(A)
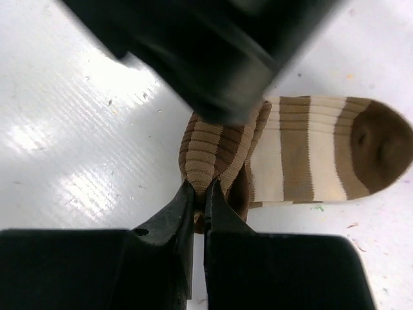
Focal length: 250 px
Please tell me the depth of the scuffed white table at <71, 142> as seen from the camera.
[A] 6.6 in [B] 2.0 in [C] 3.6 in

[A] 6.6 in

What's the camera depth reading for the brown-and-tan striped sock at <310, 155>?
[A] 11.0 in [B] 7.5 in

[B] 7.5 in

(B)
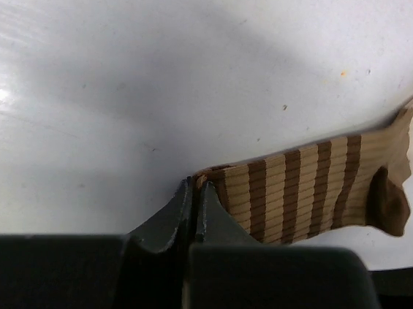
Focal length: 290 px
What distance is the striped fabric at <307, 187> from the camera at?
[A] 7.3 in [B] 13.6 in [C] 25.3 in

[A] 7.3 in

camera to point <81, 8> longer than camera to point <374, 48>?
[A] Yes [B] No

[B] No

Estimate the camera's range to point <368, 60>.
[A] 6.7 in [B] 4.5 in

[A] 6.7 in

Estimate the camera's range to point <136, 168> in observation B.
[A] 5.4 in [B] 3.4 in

[A] 5.4 in

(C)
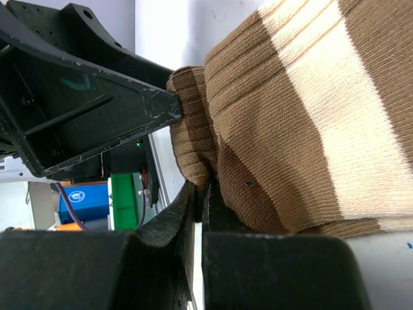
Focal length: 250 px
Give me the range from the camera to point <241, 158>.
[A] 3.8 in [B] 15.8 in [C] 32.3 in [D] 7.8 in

[A] 3.8 in

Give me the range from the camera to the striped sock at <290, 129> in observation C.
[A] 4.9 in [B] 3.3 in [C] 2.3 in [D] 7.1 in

[B] 3.3 in

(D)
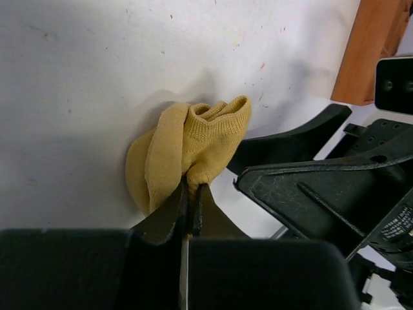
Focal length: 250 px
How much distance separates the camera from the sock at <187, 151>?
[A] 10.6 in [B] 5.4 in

[B] 5.4 in

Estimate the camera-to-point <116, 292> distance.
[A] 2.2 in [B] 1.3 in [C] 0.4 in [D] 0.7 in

[B] 1.3 in

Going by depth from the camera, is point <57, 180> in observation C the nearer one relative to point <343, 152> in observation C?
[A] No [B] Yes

[A] No

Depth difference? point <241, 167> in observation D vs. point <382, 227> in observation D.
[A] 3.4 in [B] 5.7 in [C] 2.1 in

[C] 2.1 in

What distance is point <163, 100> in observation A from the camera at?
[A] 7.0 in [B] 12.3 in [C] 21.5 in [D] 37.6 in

[A] 7.0 in

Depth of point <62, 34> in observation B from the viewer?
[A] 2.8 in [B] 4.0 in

[B] 4.0 in

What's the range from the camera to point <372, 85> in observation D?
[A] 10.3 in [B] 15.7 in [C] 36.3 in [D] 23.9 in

[B] 15.7 in

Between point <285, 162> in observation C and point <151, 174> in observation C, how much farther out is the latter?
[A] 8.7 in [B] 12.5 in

[B] 12.5 in

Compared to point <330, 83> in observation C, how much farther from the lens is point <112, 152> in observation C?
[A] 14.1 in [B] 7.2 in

[A] 14.1 in

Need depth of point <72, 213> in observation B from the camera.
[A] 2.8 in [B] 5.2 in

[B] 5.2 in

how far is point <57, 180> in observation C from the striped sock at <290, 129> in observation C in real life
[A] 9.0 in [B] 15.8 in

[B] 15.8 in

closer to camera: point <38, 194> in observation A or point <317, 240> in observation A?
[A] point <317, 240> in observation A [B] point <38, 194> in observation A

[A] point <317, 240> in observation A

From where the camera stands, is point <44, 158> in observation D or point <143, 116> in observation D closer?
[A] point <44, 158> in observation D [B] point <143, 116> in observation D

[A] point <44, 158> in observation D

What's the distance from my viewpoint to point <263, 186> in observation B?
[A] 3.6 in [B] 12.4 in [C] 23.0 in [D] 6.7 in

[D] 6.7 in

